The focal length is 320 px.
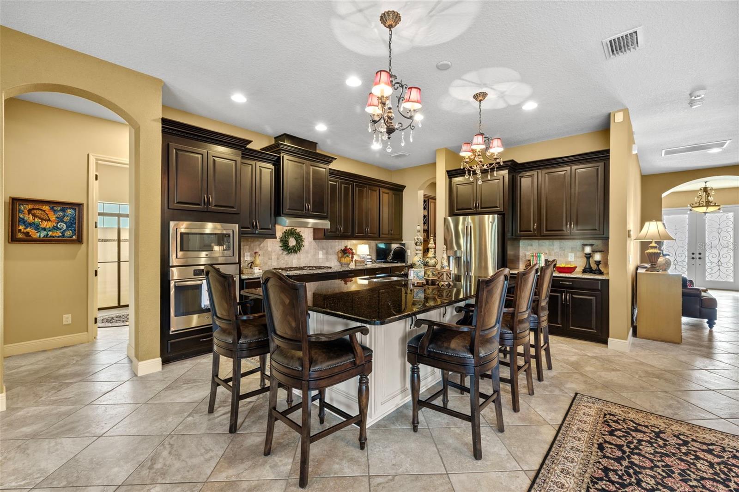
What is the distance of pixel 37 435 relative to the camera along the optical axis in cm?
212

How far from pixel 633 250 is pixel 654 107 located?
2.33m

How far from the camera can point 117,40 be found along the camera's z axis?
2.66m

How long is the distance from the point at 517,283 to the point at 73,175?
206 inches

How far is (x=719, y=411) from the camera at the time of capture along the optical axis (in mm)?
2467

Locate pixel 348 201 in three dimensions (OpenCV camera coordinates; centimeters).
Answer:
(-39, -84, 596)

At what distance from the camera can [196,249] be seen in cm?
357

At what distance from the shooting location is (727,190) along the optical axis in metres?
8.38

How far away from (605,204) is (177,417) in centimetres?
538

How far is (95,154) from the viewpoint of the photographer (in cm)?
417

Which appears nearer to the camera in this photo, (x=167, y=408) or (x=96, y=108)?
(x=167, y=408)

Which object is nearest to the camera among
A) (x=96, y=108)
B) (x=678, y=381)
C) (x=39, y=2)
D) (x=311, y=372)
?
(x=311, y=372)

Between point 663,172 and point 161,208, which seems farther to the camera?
point 663,172

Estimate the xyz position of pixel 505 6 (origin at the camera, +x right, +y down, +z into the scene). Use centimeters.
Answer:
(95, -169, 226)

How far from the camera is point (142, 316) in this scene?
124 inches

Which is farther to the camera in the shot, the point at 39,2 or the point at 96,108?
the point at 96,108

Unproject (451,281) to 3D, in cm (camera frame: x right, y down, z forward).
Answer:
(81, 35, 315)

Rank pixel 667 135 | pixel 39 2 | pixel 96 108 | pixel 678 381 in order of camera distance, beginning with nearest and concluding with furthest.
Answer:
1. pixel 39 2
2. pixel 678 381
3. pixel 96 108
4. pixel 667 135

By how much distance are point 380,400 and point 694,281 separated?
11.2m

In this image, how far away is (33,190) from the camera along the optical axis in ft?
12.5

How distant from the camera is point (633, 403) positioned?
2.58 m

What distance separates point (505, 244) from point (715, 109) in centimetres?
291

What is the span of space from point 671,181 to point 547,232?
466 centimetres
